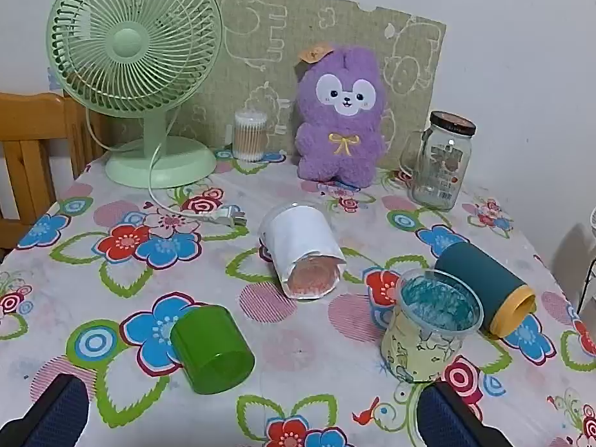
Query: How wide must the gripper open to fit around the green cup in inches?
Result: ~1.9 inches
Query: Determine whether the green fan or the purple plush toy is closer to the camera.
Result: the green fan
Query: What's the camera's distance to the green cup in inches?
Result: ~10.5 inches
